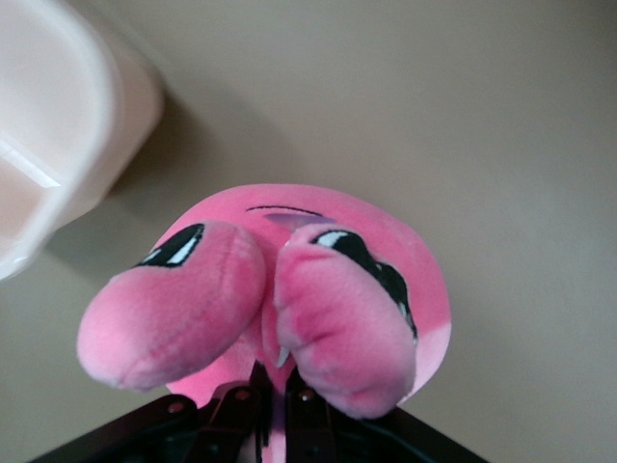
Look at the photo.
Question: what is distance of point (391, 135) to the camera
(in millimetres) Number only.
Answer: 377

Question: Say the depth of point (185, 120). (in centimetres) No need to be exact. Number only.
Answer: 38

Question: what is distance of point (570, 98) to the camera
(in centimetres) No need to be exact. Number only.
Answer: 36

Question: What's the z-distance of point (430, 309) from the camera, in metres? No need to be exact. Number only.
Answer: 0.17

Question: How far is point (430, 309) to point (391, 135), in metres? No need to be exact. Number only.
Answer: 0.25

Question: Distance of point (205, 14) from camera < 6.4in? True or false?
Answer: False

